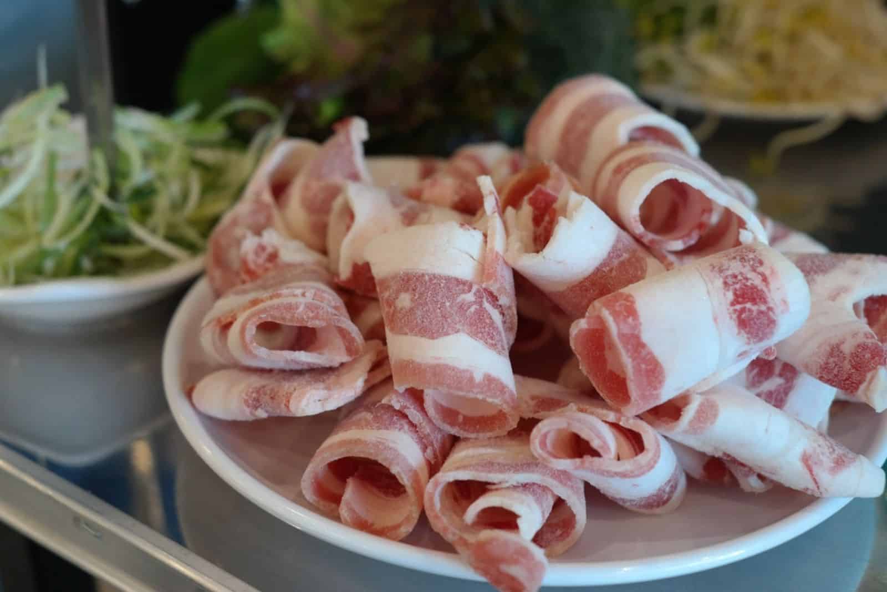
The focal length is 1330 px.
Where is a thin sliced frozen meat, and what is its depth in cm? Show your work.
Location: (450, 320)
Endpoints: (428, 224), (478, 435)
Span in pixels = √((478 − 428)² + (435 − 224)²) = 217 px
Physical span ≈ 5.8 cm
Depth = focal length × physical span / span in pixels = 1330 × 5.8 / 217 = 35.5 cm
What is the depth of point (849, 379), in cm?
35.1
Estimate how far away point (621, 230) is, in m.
0.373
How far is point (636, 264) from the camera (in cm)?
36.9
